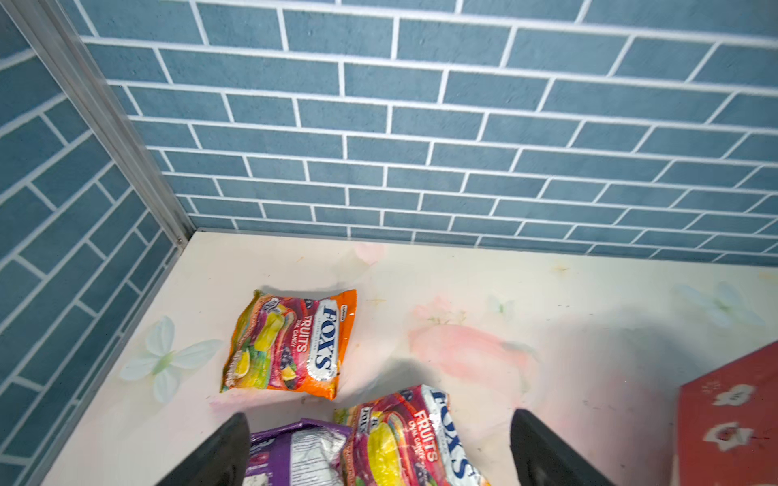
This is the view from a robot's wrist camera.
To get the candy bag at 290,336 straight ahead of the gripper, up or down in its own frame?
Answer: Down
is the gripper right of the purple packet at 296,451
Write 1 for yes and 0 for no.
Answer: 1
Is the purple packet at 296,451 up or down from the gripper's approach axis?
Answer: Down
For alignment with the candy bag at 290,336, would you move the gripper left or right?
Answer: Left
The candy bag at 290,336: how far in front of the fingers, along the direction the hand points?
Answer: 7.9 inches
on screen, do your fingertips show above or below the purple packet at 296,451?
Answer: Above
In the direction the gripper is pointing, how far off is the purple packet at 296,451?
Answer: 3.6 inches
